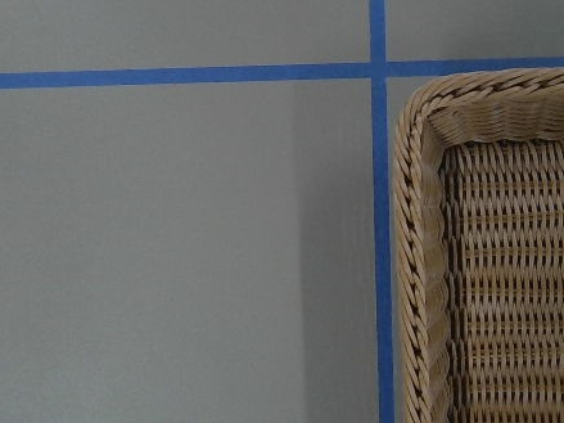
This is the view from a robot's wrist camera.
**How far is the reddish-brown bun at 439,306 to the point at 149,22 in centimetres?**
reddish-brown bun not found

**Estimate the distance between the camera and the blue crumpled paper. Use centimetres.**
not in the image

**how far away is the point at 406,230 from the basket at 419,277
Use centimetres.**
2.6 centimeters

